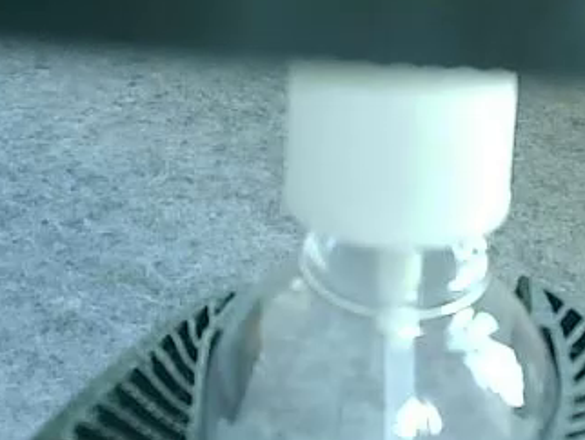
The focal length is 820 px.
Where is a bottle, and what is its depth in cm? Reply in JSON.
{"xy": [382, 382], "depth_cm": 9.0}
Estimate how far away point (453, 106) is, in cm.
7.6
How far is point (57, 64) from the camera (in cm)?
40.8
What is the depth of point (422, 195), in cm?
7.9
